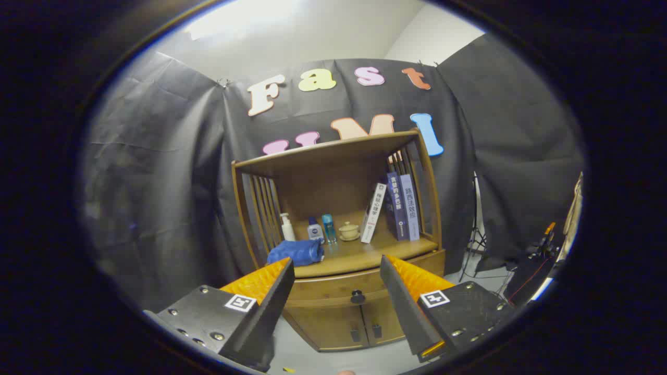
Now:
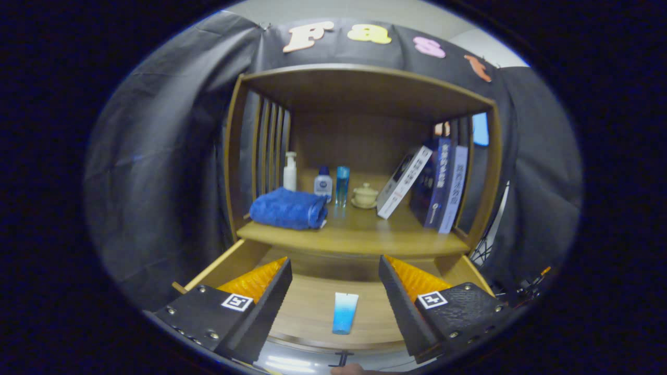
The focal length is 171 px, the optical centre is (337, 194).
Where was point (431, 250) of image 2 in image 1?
[410, 253]
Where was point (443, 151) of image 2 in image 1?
[392, 182]
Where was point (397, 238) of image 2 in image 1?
[379, 254]
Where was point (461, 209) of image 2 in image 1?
[422, 218]
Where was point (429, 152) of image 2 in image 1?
[384, 185]
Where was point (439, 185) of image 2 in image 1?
[397, 208]
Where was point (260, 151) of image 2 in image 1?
[262, 216]
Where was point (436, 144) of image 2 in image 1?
[386, 178]
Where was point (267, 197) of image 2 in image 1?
[276, 249]
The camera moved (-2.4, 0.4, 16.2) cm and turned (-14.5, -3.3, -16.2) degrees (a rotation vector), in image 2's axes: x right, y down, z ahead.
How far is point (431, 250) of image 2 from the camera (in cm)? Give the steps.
Same point in image 1: (410, 253)
Lens distortion: too large to triangulate
Depth by eye ~ 29.8 cm
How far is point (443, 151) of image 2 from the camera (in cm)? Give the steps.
Same point in image 1: (392, 182)
Lens distortion: too large to triangulate
Depth by eye ~ 35.3 cm
